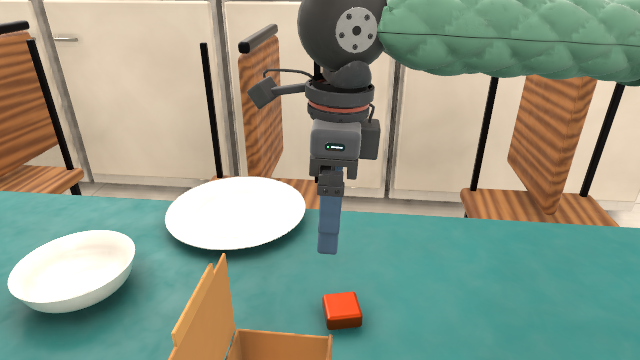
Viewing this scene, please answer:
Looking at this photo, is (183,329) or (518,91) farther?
(518,91)

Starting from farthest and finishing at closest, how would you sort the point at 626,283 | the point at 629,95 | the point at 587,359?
the point at 629,95, the point at 626,283, the point at 587,359

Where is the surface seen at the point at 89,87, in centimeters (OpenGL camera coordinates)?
(-120.8, 48.5, -215.4)

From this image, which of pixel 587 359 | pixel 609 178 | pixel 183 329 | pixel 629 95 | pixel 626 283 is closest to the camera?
pixel 183 329

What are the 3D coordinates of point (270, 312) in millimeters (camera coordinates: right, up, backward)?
(-69, -184, -569)

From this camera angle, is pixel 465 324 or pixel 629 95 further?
pixel 629 95

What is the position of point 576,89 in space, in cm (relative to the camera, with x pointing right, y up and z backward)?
(70.5, 24.9, -113.0)

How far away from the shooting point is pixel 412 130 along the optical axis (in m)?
2.068

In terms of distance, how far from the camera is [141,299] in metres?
0.592

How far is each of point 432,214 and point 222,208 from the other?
165.6 cm

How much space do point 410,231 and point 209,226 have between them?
0.365 meters

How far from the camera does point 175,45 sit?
2002mm

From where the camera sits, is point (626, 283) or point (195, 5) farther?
point (195, 5)

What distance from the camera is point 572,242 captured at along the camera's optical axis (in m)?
0.713

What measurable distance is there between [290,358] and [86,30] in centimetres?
214.3

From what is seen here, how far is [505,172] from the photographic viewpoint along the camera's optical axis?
2117 millimetres

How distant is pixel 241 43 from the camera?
1.163 meters

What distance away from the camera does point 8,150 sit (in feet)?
5.097

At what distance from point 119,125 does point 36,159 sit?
0.613m

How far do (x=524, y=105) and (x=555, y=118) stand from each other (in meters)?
0.261

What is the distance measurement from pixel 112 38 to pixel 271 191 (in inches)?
65.22

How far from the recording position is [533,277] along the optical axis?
633 millimetres

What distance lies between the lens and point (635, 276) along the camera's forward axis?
635 mm
